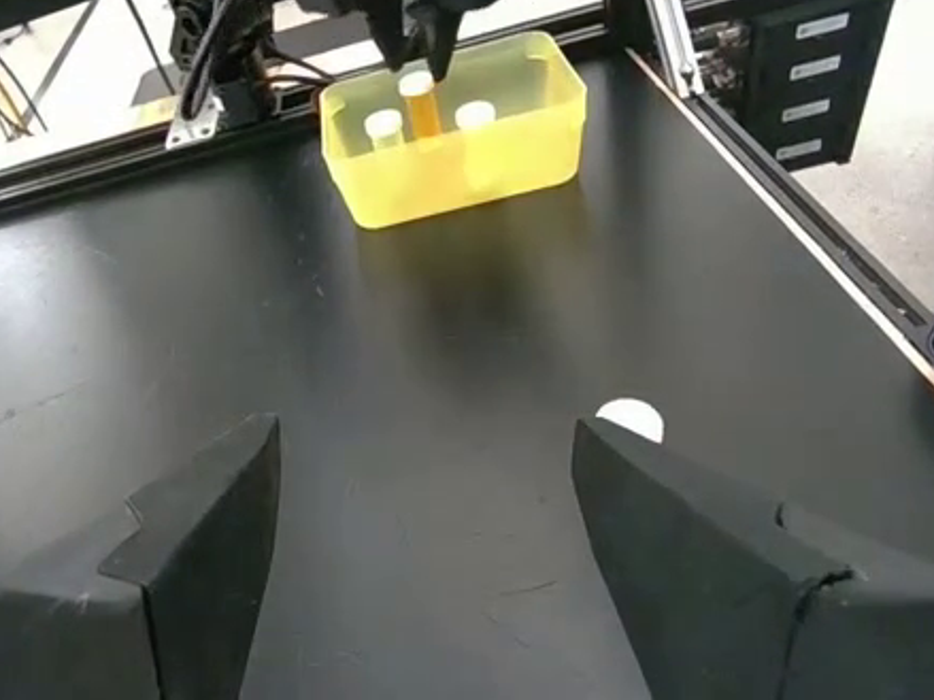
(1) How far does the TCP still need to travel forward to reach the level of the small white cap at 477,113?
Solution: 402 millimeters
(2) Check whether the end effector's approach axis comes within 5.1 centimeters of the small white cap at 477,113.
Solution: nope
